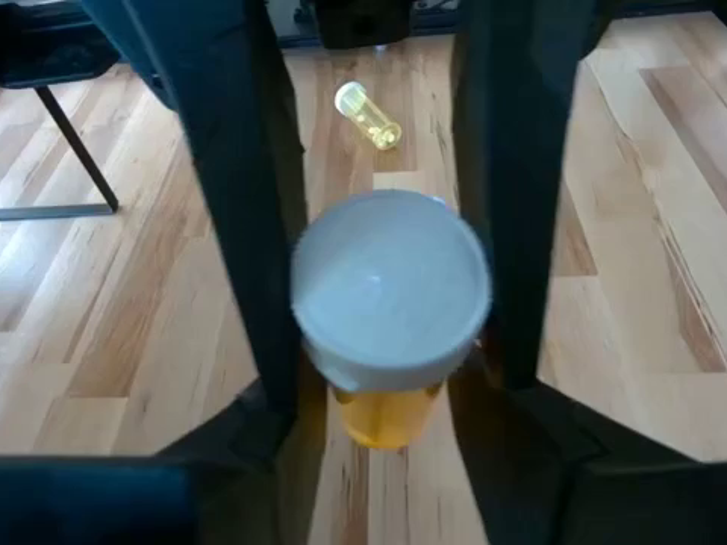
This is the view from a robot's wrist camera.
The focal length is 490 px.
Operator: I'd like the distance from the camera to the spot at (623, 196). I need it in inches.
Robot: 12.9 inches.
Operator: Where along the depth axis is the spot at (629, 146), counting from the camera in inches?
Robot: 14.1 inches.
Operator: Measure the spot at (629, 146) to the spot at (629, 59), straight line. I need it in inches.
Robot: 4.9 inches.
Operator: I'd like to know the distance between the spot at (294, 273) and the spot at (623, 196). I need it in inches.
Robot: 12.6 inches.
